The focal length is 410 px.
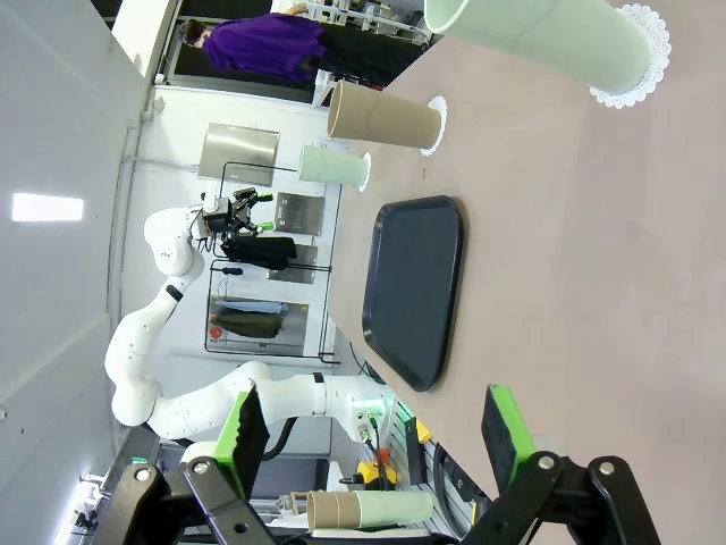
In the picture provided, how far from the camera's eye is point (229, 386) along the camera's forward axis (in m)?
0.98

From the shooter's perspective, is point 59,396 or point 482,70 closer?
point 482,70

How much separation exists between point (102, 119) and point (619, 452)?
3751 mm

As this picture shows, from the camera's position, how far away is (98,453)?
323.6 cm

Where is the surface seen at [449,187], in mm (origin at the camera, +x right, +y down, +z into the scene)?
(109, -129, 538)

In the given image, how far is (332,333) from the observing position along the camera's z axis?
4.49 m

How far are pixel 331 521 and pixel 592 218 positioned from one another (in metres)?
0.67

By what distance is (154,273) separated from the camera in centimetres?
388.4

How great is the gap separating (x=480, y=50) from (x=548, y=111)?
0.20 metres

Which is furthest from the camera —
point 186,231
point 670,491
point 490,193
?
point 186,231

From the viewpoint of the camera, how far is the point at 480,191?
46.1cm

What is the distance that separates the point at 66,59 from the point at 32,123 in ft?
1.71

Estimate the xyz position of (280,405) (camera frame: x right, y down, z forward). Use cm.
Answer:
(-21.5, 29.8, 96.4)

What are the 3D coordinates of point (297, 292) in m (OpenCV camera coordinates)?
(-0.752, 0.089, 4.332)

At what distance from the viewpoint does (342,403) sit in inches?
40.08

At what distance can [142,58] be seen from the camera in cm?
314.8

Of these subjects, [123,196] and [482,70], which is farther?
[123,196]

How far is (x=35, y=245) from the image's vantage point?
204.3cm

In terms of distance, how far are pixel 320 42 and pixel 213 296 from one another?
286.1 centimetres

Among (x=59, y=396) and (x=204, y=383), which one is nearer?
(x=59, y=396)

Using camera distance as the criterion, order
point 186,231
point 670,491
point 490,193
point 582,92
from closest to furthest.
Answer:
point 670,491
point 582,92
point 490,193
point 186,231

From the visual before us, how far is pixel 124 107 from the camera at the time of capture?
3094 millimetres

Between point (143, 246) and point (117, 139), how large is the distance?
1.17 metres
